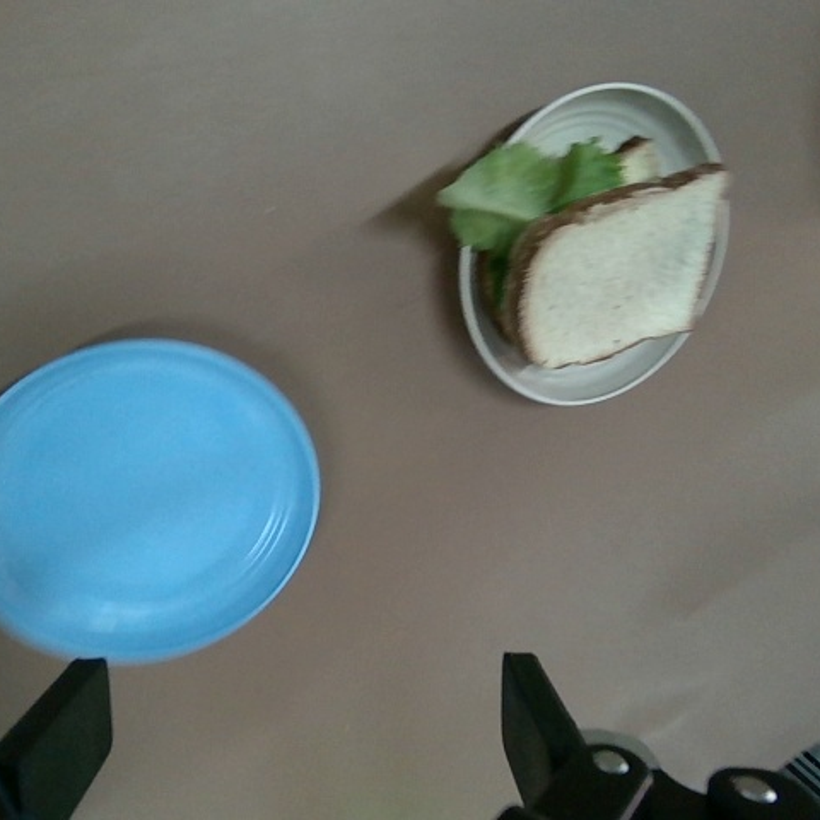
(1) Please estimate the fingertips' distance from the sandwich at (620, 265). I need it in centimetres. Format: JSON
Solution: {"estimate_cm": 31.8}
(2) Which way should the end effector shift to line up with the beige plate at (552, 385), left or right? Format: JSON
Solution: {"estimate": "right"}
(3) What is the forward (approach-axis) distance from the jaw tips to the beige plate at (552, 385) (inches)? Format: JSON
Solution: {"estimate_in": 11.7}
